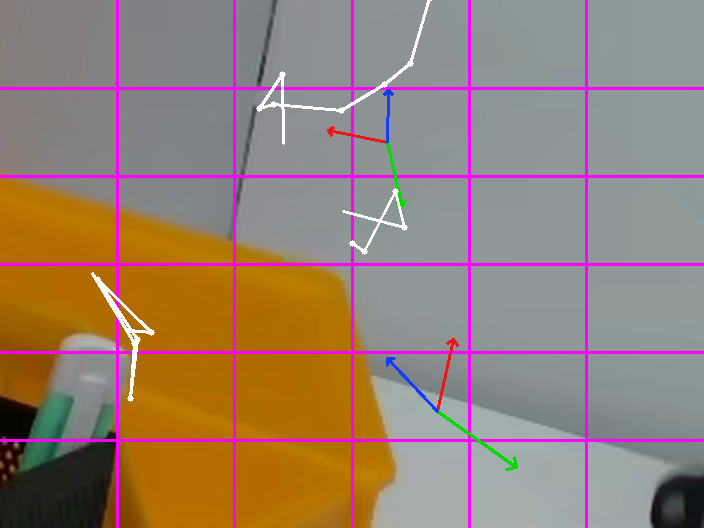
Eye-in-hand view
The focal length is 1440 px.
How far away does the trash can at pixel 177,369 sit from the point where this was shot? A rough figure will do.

~51 cm.

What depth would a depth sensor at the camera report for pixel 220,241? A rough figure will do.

~51 cm.

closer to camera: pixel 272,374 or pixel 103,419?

Pixel 103,419.

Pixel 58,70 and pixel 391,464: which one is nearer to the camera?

Pixel 391,464.

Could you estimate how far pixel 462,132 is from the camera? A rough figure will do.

~82 cm.

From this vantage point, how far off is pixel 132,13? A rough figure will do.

~71 cm.

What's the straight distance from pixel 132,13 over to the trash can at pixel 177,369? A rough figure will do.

~26 cm.

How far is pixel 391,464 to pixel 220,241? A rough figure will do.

~10 cm.

